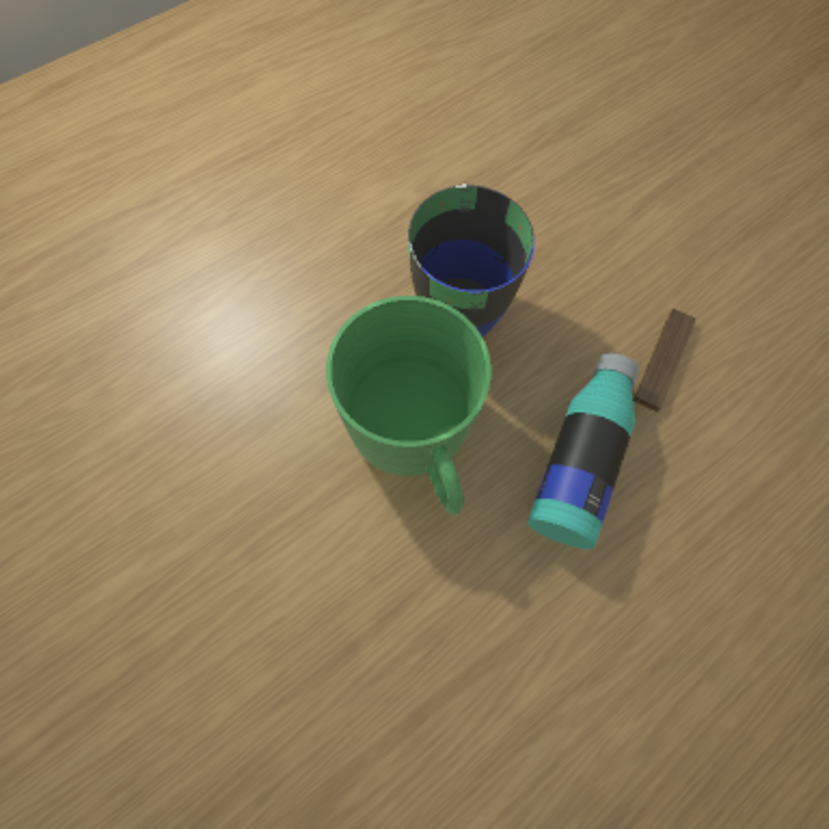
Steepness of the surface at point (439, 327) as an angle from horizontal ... 87°
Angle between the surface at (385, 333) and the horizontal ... 87°
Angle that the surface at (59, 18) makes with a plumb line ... 0°
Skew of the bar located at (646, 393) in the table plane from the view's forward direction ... 26°
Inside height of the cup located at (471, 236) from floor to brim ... 9 centimetres
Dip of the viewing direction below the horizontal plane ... 70°
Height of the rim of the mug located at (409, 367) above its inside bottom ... 8 centimetres
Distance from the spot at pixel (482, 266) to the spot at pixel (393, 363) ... 10 centimetres
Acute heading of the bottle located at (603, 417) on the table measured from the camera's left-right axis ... 67°
